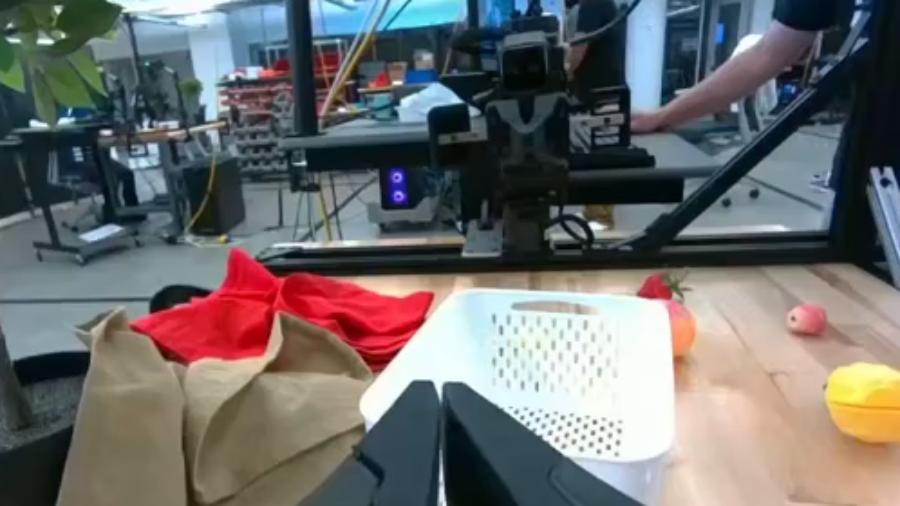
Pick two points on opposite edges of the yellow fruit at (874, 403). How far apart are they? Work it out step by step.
Actual size ≈ 5.0 cm
Endpoints: (874, 364), (874, 443)
Apparent size = 443 − 364 = 79 px
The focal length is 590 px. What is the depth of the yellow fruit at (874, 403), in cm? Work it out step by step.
Distance = focal length × actual size / apparent size = 590 × 5.0 / 79 = 37.3 cm
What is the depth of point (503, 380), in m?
0.421
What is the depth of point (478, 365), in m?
0.427
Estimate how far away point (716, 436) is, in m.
0.388
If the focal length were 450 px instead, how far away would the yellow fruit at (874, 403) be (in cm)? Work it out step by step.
Distance = focal length × actual size / apparent size = 450 × 5.0 / 79 = 28.5 cm
